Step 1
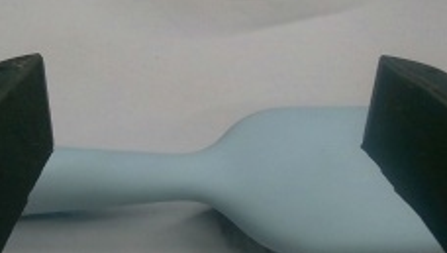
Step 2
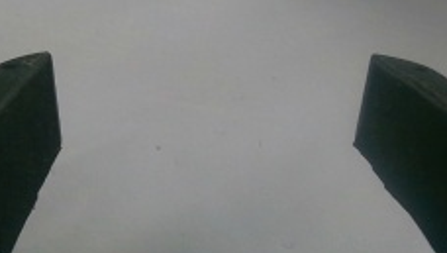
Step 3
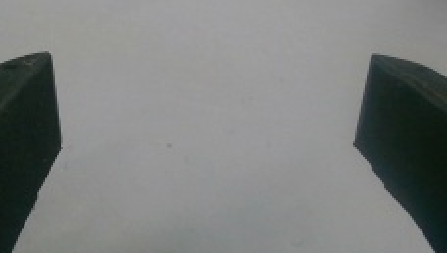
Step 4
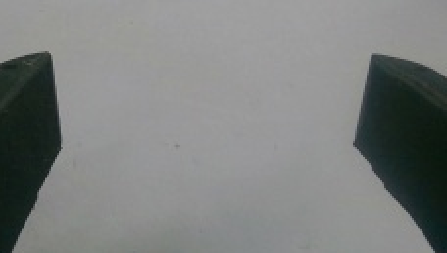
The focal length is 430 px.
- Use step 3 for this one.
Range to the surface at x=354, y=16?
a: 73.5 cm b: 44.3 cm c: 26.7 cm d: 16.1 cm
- c
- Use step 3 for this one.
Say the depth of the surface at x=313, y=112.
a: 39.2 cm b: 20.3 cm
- b
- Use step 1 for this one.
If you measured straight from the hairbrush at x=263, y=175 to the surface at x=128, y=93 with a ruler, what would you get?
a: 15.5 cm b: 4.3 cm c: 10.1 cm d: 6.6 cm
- c
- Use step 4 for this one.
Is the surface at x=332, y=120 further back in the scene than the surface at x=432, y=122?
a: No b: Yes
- b
